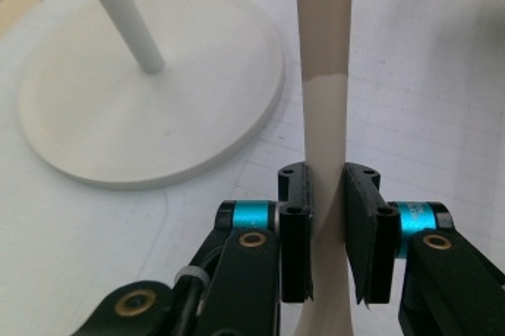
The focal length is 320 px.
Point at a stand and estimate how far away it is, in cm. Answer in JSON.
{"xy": [152, 110], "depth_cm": 23.6}
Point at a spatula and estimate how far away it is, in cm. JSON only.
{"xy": [322, 95], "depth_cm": 8.7}
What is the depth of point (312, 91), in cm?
8.8
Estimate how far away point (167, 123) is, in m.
0.230
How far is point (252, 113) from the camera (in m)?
0.231
